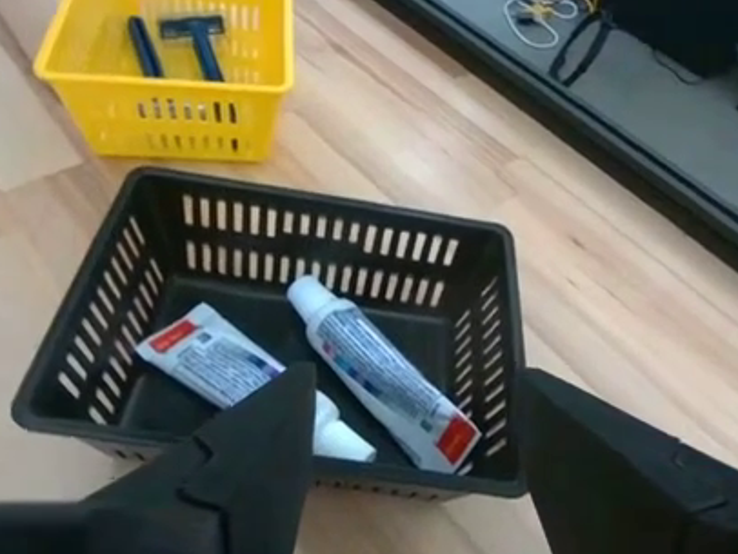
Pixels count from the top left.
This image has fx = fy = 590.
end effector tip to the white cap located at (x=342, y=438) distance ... 11.3cm
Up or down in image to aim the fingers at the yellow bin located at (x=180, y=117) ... up
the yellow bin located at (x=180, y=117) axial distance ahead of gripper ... 19.8cm
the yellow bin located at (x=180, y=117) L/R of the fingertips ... left
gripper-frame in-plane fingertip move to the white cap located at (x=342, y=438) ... left by 2.1cm, down by 7.1cm
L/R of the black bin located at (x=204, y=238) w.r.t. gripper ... left
